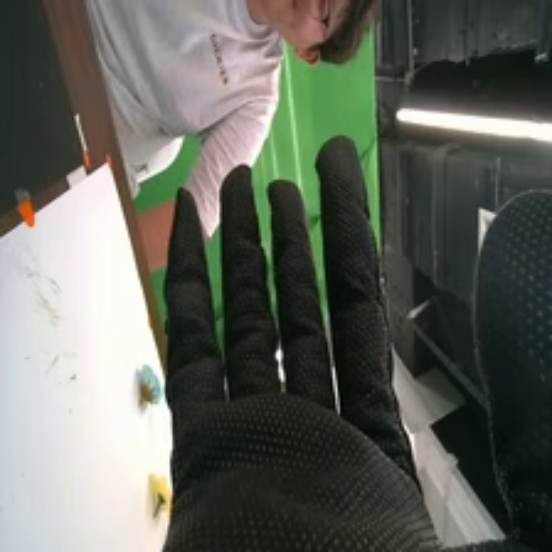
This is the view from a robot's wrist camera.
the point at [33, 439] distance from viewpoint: 0.19 meters
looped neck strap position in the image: not found
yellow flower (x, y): [161, 494]
